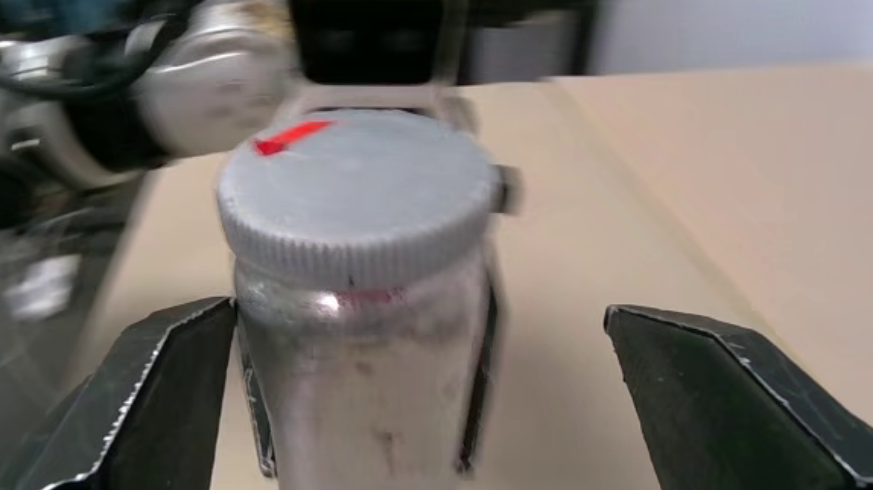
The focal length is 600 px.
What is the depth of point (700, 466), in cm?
7.7
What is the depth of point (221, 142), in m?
0.265
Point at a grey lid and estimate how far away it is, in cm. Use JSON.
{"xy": [367, 204], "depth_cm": 9.0}
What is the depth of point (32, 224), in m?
0.288
